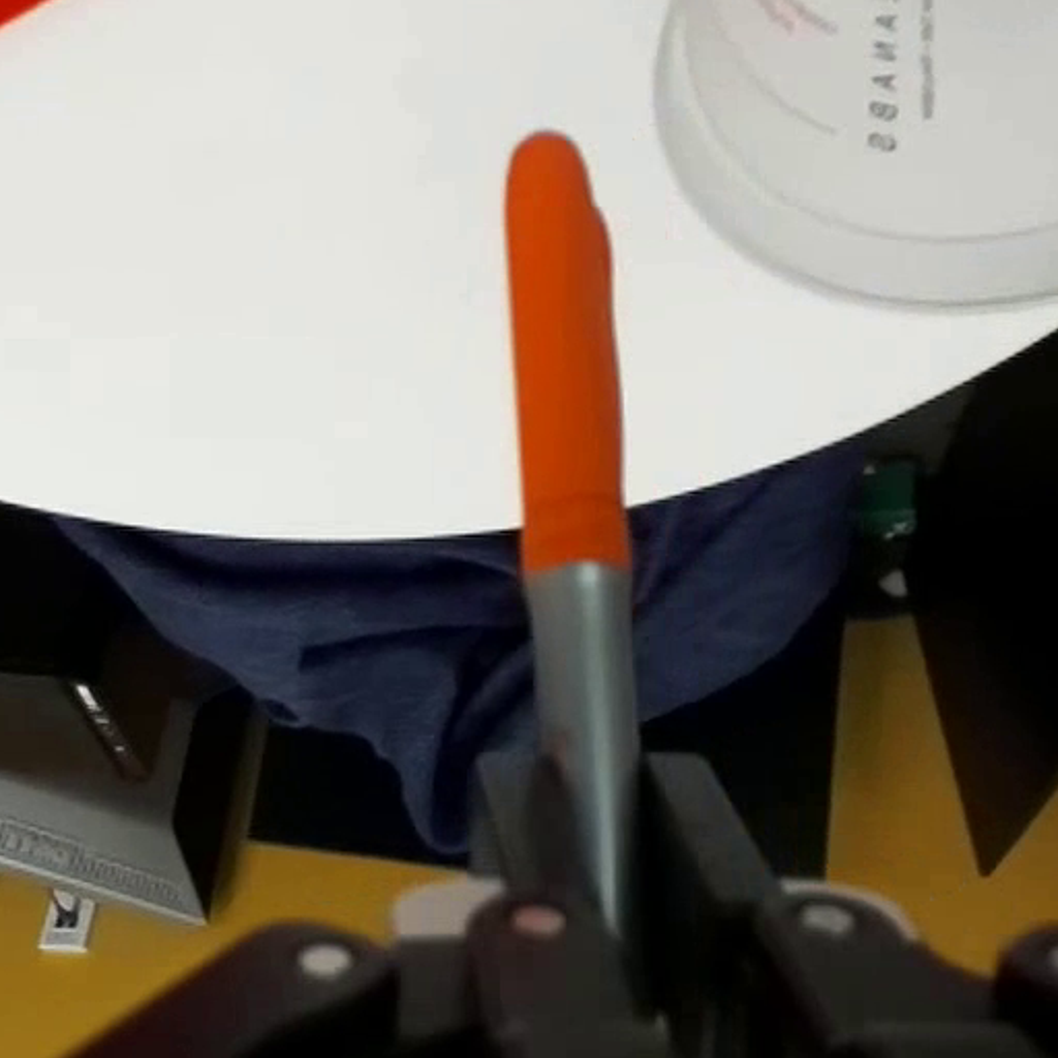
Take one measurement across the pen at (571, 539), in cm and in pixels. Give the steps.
Physical size ≈ 1.1 cm
Edge pixels: (521, 542), (627, 536)
Size in the image = √((627 − 521)² + (542 − 536)²) = 106 px
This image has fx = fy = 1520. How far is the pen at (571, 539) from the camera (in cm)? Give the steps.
Depth = focal length × physical size ÷ size in the image = 1520 × 1.1 ÷ 106 = 15.8 cm
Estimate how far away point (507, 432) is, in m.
0.47
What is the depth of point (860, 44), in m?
0.24
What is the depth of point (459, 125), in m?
0.36
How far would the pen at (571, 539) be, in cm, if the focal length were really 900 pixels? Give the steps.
Depth = focal length × physical size ÷ size in the image = 900 × 1.1 ÷ 106 = 9.3 cm
